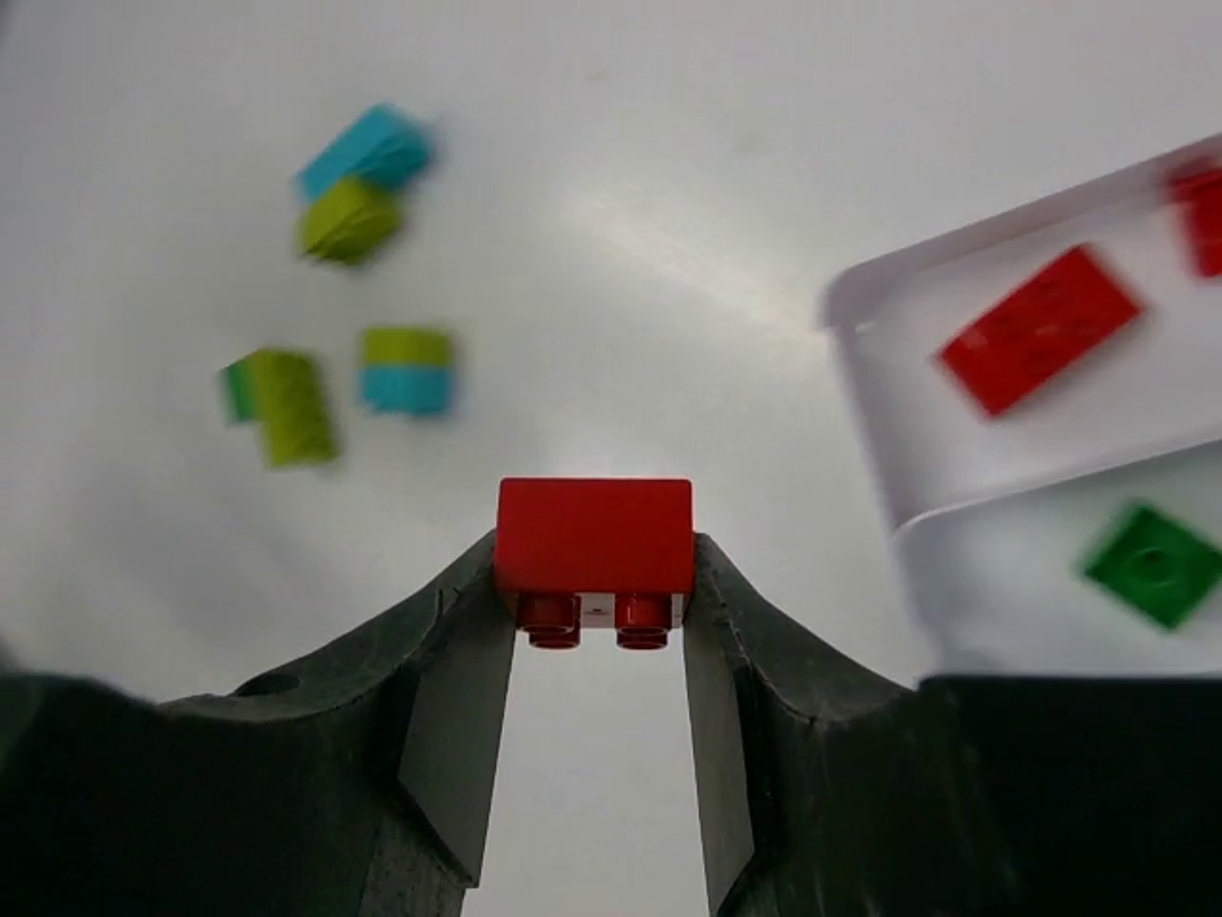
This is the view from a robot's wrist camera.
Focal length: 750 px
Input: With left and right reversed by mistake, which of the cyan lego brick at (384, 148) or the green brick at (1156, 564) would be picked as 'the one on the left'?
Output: the green brick
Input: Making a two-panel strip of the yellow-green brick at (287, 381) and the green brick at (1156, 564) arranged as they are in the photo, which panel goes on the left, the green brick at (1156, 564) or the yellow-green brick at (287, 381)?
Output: the yellow-green brick
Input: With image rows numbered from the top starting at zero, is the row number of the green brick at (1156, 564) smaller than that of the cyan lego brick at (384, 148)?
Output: no
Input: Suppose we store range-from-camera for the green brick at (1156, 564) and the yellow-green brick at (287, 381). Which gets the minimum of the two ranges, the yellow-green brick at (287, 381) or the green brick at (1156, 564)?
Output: the green brick
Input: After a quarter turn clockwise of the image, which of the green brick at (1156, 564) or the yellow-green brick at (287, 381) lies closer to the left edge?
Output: the green brick
